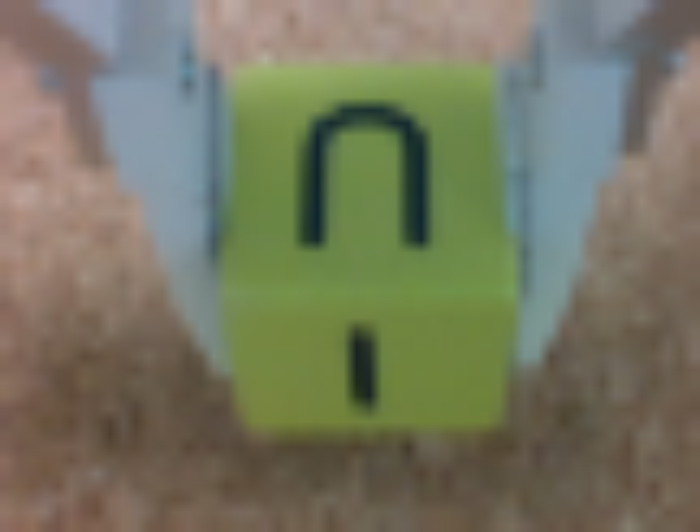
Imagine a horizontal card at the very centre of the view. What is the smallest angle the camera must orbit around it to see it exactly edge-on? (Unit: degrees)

Approximately 56°.

